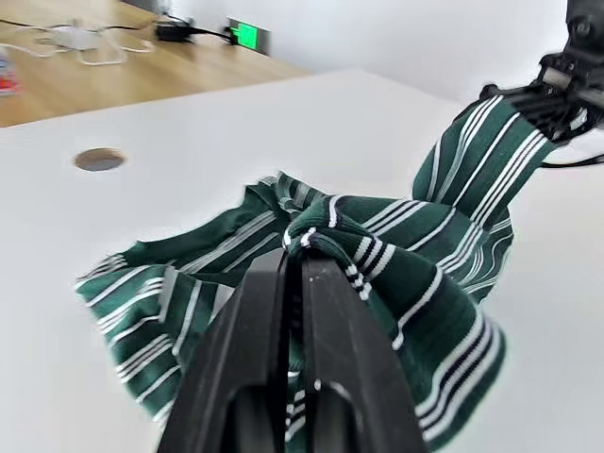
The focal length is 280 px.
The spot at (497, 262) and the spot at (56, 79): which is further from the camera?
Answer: spot at (56, 79)
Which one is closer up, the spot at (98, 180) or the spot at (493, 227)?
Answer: spot at (493, 227)
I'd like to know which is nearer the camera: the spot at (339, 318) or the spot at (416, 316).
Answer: spot at (339, 318)
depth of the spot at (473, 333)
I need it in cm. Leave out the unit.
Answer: 10.0
